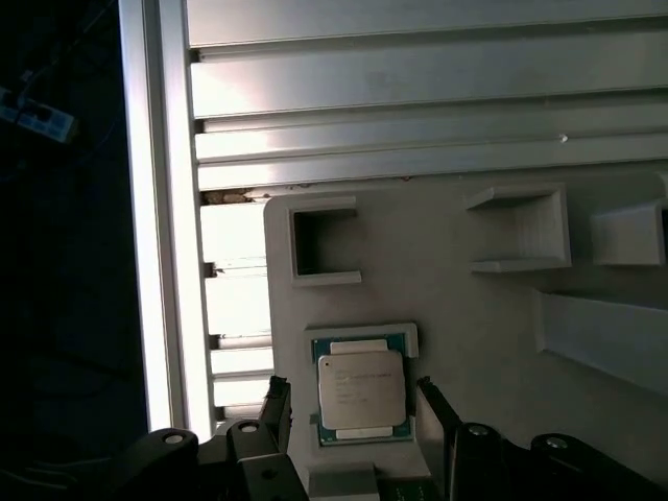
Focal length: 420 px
<question>From this vantage point, how far off is the spot at x=124, y=337, in centimeters?</question>
<answer>The spot at x=124, y=337 lies at roughly 105.2 cm from the camera.</answer>
<question>From this vantage point, how far off is the grey fixture plate @ x=470, y=303, in centimeters?</question>
<answer>The grey fixture plate @ x=470, y=303 lies at roughly 22.1 cm from the camera.</answer>
<question>From this vantage point, how far off is the cpu @ x=360, y=389, in centimeters?</question>
<answer>The cpu @ x=360, y=389 lies at roughly 20.6 cm from the camera.</answer>
<question>From this vantage point, how far off is the slatted table @ x=418, y=85, in centimeters?</question>
<answer>The slatted table @ x=418, y=85 lies at roughly 22.8 cm from the camera.</answer>
